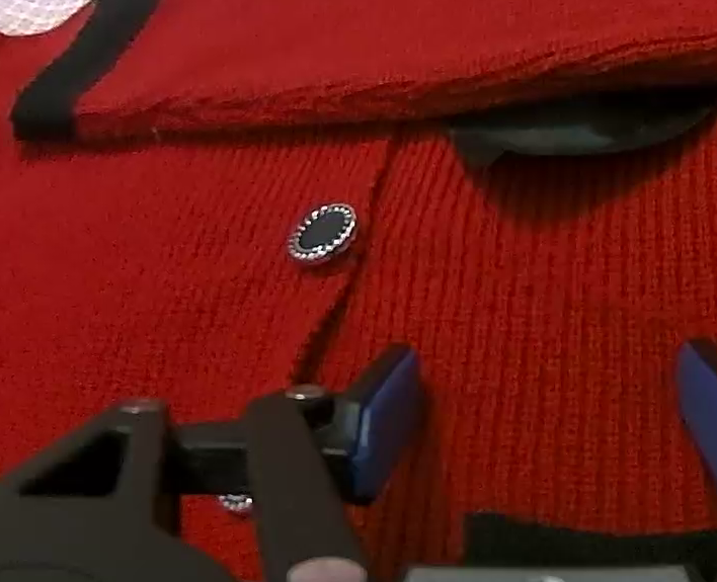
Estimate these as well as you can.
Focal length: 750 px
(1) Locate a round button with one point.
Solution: (321, 232)
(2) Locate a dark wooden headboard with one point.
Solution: Not in this picture.
